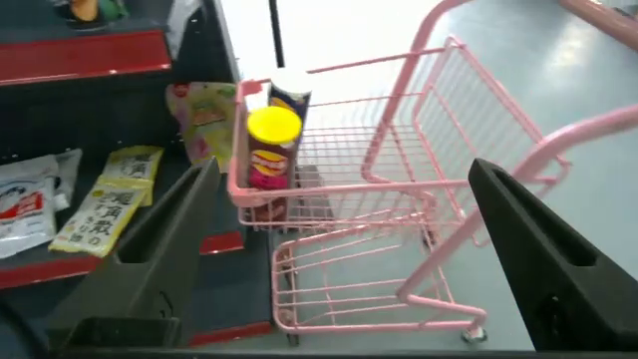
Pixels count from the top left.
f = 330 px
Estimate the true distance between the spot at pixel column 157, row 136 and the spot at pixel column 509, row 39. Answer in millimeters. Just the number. 2541
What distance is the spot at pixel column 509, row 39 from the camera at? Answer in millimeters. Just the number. 2369
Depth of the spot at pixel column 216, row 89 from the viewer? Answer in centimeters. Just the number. 69
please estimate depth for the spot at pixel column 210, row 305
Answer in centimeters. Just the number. 96
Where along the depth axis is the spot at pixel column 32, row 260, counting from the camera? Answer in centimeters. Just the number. 64
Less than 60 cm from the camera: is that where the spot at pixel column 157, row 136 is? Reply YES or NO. NO.
